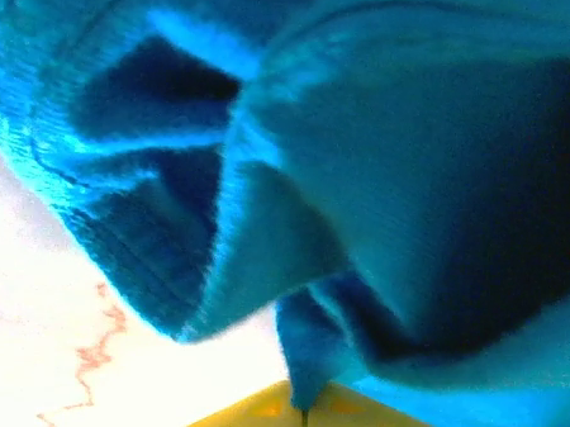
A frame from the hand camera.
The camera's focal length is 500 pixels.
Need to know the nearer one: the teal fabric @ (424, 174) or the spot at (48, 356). The teal fabric @ (424, 174) is in front.
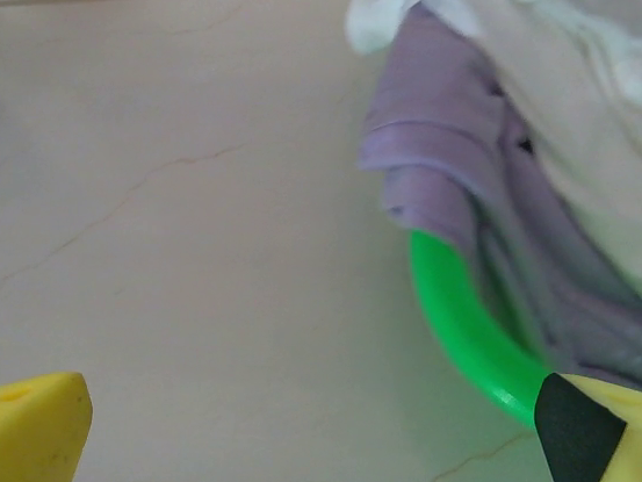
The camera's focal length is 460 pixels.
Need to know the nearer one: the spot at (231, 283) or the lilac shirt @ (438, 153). The lilac shirt @ (438, 153) is in front.
